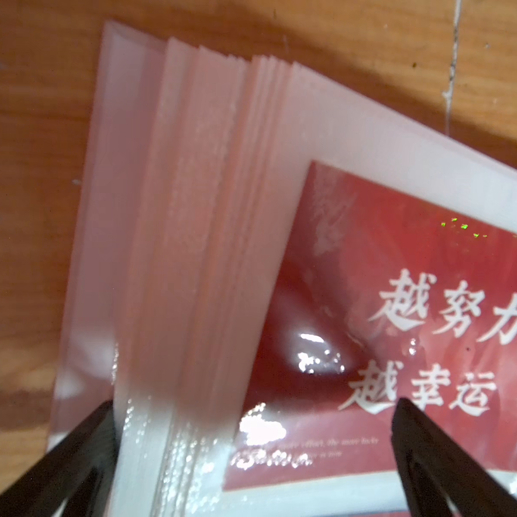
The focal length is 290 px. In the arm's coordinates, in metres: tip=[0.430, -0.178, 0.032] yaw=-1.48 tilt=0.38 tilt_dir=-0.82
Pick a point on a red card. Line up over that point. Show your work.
Red card: pixel (424, 306)
Going straight down, the gripper lands at: (251, 417)
Gap right in the picture ≈ 0.062 m
Gap up in the picture ≈ 0.031 m
Picture right, in the arm's axes = (cos(yaw), sin(yaw)) = (cos(-1.48), sin(-1.48)) = (0.091, -0.996)
Picture up, in the arm's axes = (-sin(yaw), cos(yaw)) = (0.996, 0.091)
Move = gap right · picture right + gap up · picture up = 0.062 · (0.091, -0.996) + 0.031 · (0.996, 0.091) = (0.037, -0.059) m
Goal = tip + move = (0.430, -0.178) + (0.037, -0.059) = (0.467, -0.237) m
Length of the move = √(0.037² + (-0.059)²) = 0.070 m
Already lined up (within 0.02 m)? 0.070 ≥ 0.02, so no
